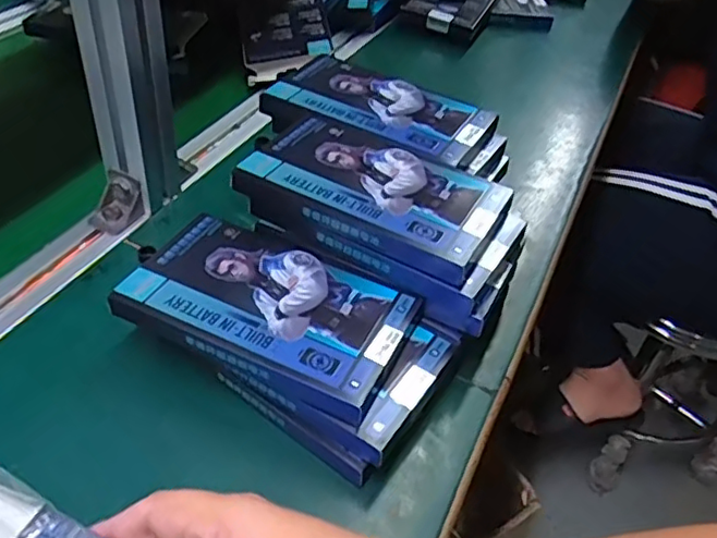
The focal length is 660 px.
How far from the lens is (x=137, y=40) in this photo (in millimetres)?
437

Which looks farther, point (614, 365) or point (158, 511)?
point (614, 365)

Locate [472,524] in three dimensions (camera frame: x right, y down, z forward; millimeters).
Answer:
(133, 299, 768)

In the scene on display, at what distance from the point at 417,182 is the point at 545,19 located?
552 mm

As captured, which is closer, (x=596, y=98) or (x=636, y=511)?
(x=596, y=98)

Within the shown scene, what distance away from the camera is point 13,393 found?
398 millimetres

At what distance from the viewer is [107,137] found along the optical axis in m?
0.486

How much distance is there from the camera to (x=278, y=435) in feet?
1.256

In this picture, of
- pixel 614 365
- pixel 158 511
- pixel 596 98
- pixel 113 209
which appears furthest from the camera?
pixel 614 365

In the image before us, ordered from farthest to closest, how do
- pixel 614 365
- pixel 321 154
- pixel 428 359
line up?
pixel 614 365 > pixel 321 154 > pixel 428 359

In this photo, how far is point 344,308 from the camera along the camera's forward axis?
393 mm

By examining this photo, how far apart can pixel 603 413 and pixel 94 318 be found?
0.907m

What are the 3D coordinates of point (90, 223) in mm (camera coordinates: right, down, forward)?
(-205, -35, 503)

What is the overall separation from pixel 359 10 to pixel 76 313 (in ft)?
1.744

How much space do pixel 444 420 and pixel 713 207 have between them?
2.182 feet

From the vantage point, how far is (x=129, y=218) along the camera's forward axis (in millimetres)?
506

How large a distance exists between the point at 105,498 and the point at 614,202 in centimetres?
84.0

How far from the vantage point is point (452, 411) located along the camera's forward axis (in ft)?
1.348

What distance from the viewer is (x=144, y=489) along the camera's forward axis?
1.185 feet

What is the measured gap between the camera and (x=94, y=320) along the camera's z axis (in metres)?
0.441

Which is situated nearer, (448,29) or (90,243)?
(90,243)

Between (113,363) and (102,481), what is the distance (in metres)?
0.083

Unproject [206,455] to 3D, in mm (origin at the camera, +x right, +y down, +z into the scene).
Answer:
(-87, 107, 377)
